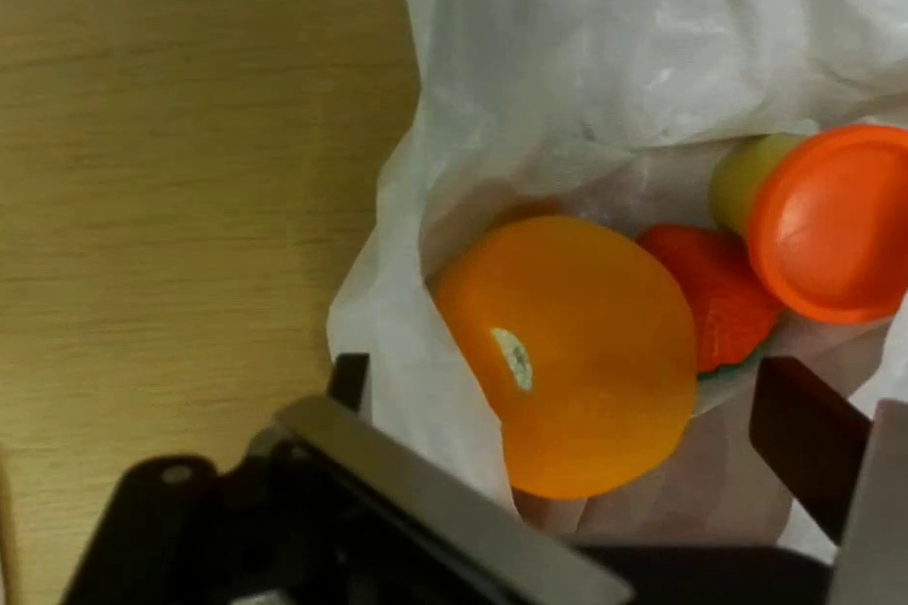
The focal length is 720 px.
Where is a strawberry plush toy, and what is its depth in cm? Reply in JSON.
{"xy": [712, 293], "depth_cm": 20.9}
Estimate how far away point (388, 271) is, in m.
0.197
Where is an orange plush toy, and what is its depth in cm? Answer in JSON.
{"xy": [584, 352], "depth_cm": 18.4}
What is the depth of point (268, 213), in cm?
24.2
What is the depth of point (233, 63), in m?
0.228
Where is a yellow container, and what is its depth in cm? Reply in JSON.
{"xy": [847, 222], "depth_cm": 18.5}
